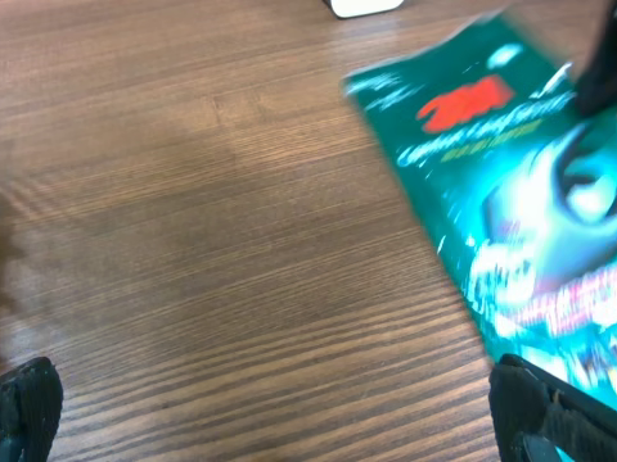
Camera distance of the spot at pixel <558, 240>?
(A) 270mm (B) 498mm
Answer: (A) 270mm
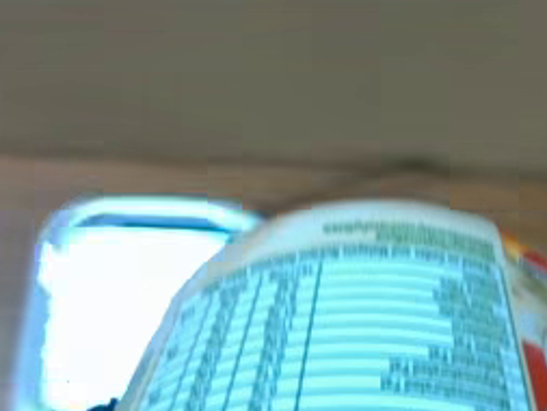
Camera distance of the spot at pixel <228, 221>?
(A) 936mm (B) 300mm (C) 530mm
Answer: (B) 300mm
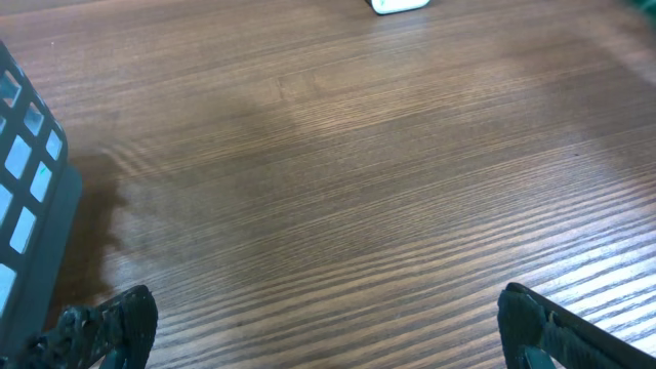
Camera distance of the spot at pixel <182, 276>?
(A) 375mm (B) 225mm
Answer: (B) 225mm
